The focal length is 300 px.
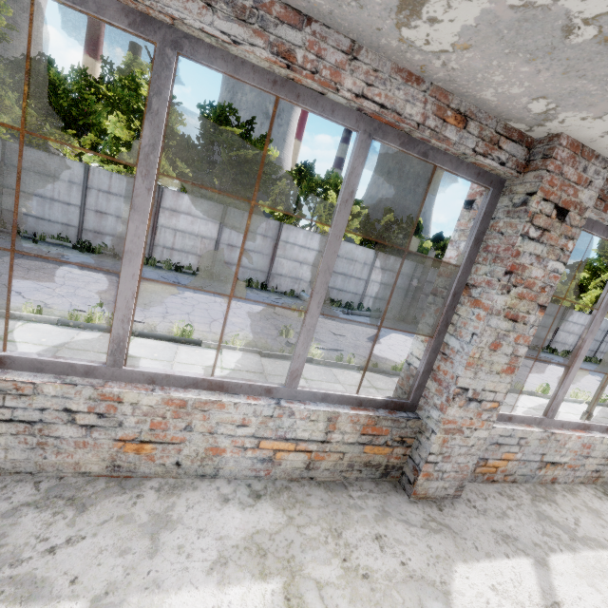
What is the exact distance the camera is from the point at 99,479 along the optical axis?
7.05ft

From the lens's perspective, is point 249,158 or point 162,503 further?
point 249,158

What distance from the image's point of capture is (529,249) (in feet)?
7.77

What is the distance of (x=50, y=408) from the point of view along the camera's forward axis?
195 centimetres

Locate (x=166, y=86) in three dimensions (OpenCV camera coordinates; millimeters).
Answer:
(-791, -1251, 1752)

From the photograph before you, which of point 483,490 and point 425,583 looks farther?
point 483,490

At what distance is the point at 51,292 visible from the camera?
8.25 meters

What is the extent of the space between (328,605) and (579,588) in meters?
2.15

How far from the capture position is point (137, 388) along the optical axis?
6.93ft

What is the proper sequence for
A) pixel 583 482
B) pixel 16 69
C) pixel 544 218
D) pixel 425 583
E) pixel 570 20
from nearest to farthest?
pixel 570 20 → pixel 425 583 → pixel 544 218 → pixel 583 482 → pixel 16 69

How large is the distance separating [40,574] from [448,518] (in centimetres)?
293

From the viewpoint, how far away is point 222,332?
8906mm

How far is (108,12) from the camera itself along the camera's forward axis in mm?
1603

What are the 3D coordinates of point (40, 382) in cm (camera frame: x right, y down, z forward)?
(-165, 49, 190)

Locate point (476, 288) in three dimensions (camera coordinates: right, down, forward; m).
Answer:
(1.46, -0.13, 2.57)

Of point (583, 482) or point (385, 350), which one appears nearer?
point (583, 482)

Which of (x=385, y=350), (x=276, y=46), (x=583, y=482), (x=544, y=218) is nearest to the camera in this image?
(x=276, y=46)

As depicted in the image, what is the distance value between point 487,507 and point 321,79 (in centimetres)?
393

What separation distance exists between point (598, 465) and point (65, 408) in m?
5.78

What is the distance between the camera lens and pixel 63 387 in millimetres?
1938

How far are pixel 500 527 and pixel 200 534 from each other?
2634 mm

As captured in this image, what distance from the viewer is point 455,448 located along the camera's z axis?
277cm

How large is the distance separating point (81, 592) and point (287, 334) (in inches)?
333
